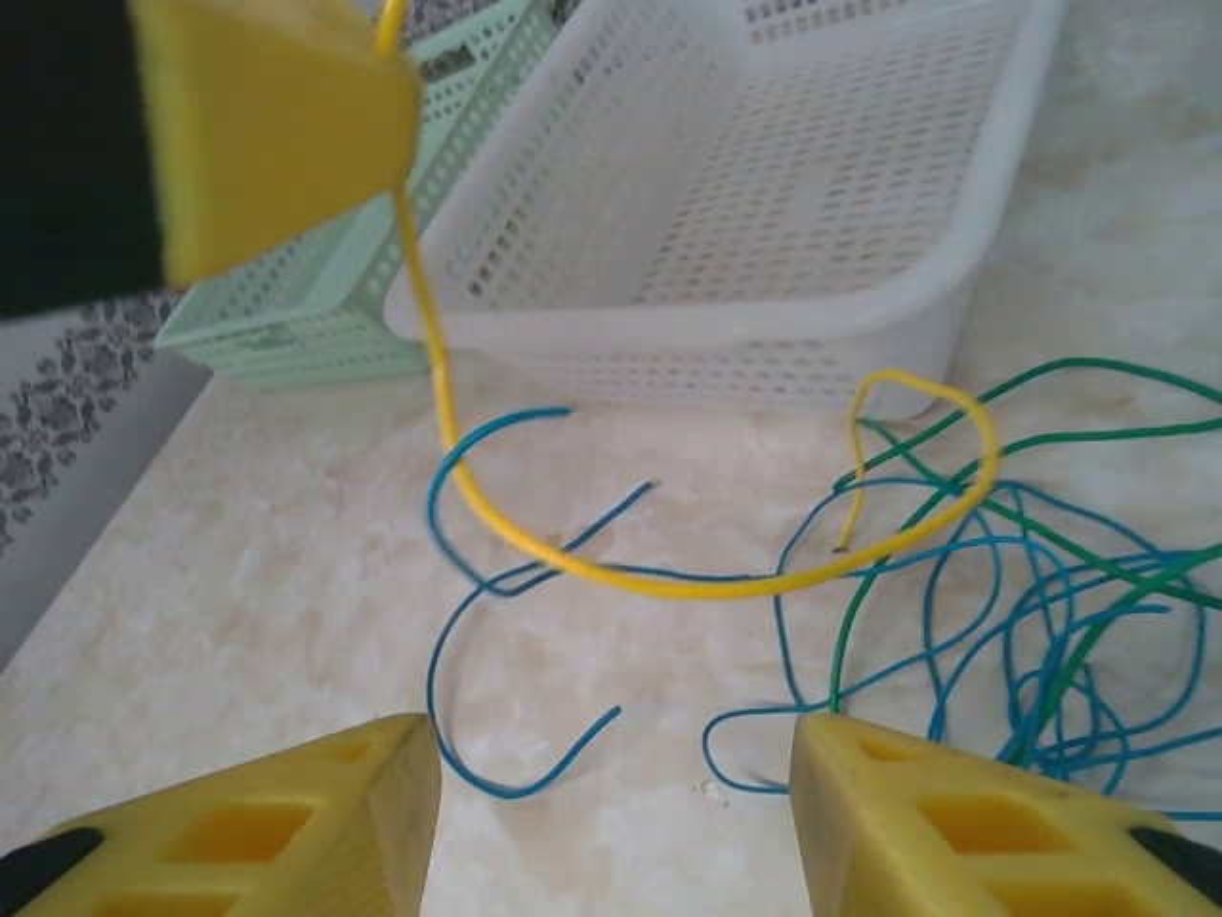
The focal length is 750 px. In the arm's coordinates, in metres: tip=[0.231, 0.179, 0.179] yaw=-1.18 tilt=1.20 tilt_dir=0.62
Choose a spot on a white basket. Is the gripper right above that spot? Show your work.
White basket: at (732, 201)
Going straight down, the gripper lands: below the image
Error right in the image ~ -0.010 m
Error up in the image ~ 0.354 m
Image right, in the arm's axes = (cos(yaw), sin(yaw)) = (cos(-1.18), sin(-1.18)) = (0.381, -0.925)
Image up, in the arm's axes = (-sin(yaw), cos(yaw)) = (0.925, 0.381)
Move = error right * image right + error up * image up = -0.010 * (0.381, -0.925) + 0.354 * (0.925, 0.381) = (0.324, 0.144) m
Target = tip + move = (0.231, 0.179) + (0.324, 0.144) = (0.555, 0.323) m
Distance to move = sqrt(0.324**2 + 0.144**2) = 0.355 m
Lined up (within 0.02 m)? 0.355 >= 0.02, so no
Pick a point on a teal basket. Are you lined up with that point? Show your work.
Teal basket: at (291, 319)
Going straight down, the gripper lands: below the image
Error right in the image ~ -0.280 m
Error up in the image ~ 0.342 m
Image right, in the arm's axes = (cos(yaw), sin(yaw)) = (cos(-1.18), sin(-1.18)) = (0.381, -0.925)
Image up, in the arm's axes = (-sin(yaw), cos(yaw)) = (0.925, 0.381)
Move = error right * image right + error up * image up = -0.280 * (0.381, -0.925) + 0.342 * (0.925, 0.381) = (0.210, 0.389) m
Target = tip + move = (0.231, 0.179) + (0.210, 0.389) = (0.441, 0.568) m
Distance to move = sqrt(0.210**2 + 0.389**2) = 0.442 m
Lined up (within 0.02 m)? 0.442 >= 0.02, so no
